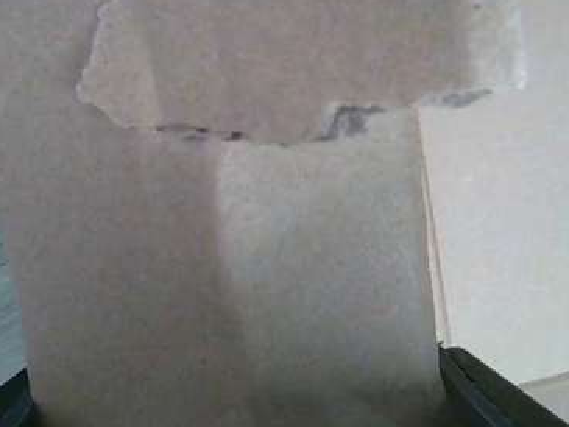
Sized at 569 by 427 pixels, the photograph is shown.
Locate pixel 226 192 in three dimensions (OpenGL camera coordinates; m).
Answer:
(-0.007, 0.003, -0.076)

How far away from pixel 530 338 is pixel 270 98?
243 mm

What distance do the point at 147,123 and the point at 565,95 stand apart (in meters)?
0.256

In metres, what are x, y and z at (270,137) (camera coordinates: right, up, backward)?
(-0.002, 0.009, -0.075)

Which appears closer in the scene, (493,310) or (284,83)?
(284,83)

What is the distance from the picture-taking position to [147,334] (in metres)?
0.079

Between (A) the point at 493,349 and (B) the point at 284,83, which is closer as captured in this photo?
(B) the point at 284,83

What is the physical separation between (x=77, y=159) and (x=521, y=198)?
244mm

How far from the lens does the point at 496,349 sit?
0.904 feet

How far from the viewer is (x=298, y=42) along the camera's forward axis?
72 millimetres

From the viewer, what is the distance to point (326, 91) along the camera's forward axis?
73 mm

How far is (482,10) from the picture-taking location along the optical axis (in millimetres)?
71

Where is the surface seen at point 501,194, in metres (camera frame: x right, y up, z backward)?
(0.097, 0.009, -0.278)

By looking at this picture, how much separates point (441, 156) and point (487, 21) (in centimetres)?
20.0

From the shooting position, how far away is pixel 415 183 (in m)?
0.082

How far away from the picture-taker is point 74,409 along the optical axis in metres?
0.081

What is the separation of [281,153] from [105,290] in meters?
0.029

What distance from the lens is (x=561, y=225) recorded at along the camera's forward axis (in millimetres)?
285

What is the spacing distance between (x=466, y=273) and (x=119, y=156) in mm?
225

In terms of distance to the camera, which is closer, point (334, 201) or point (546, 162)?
point (334, 201)

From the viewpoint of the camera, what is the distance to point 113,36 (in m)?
0.072
